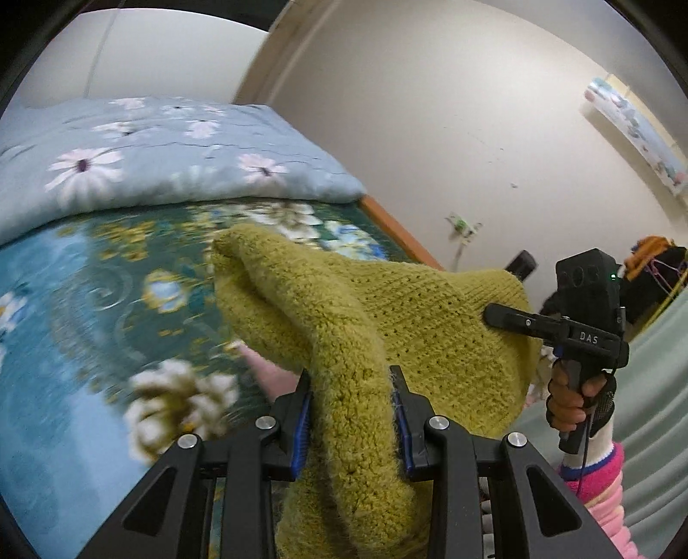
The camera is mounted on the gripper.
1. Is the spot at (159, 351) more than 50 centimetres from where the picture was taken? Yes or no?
No
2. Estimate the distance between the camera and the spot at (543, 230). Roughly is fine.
Approx. 137 centimetres
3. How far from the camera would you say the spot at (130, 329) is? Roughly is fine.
Approx. 27 centimetres
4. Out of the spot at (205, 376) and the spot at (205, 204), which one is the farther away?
The spot at (205, 204)
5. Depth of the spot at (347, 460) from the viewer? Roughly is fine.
Approx. 7 centimetres
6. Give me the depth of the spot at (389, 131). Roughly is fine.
Approx. 183 centimetres
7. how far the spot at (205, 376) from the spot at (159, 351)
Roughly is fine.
Approx. 7 centimetres
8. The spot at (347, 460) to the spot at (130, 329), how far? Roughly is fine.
Approx. 35 centimetres
